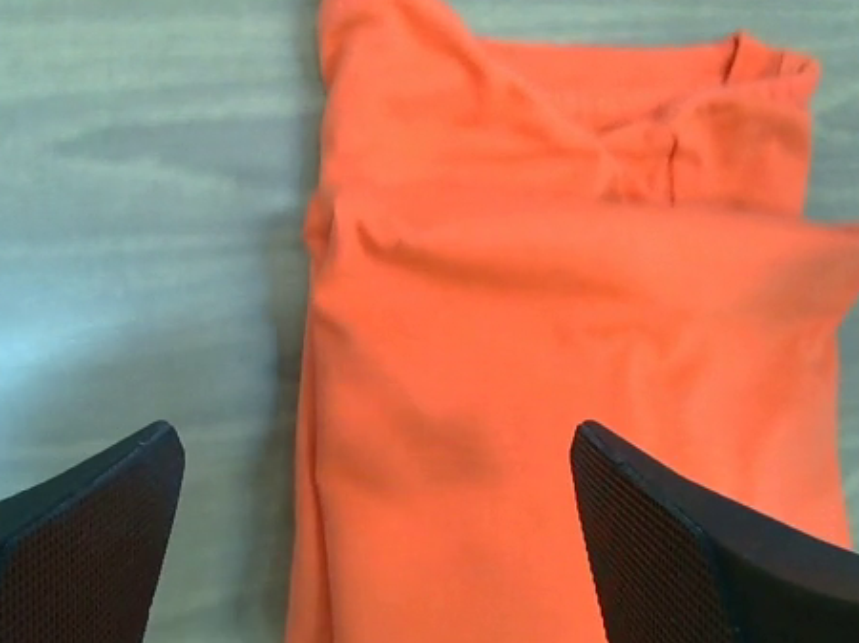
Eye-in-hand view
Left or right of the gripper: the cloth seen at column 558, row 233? right
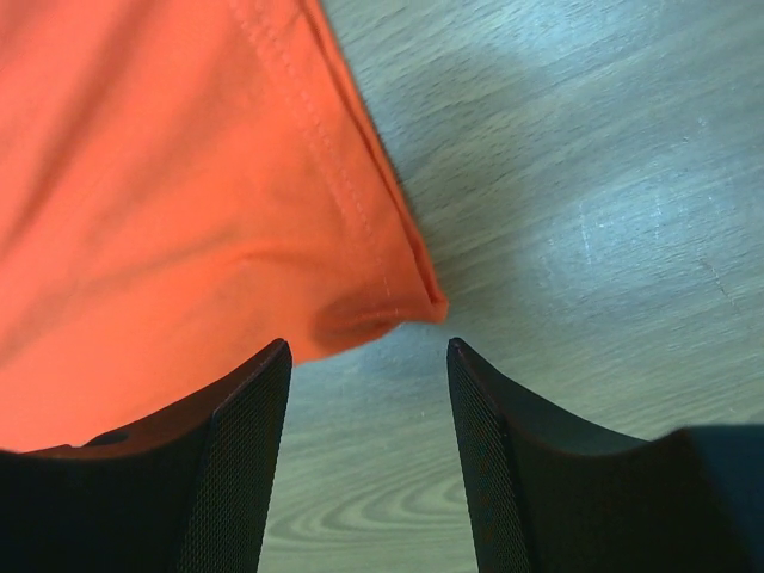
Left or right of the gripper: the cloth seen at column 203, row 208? left
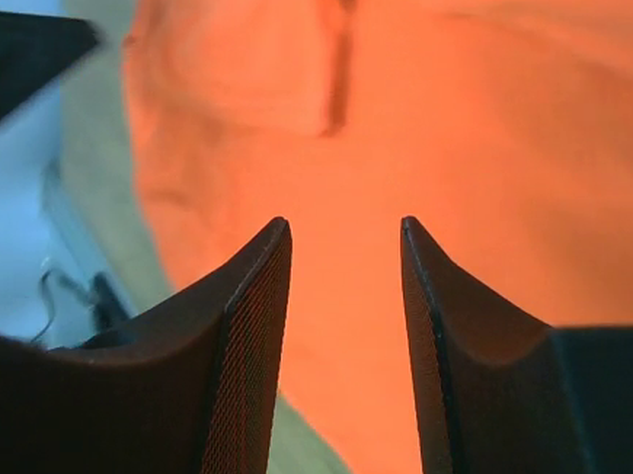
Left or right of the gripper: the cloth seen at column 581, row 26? right
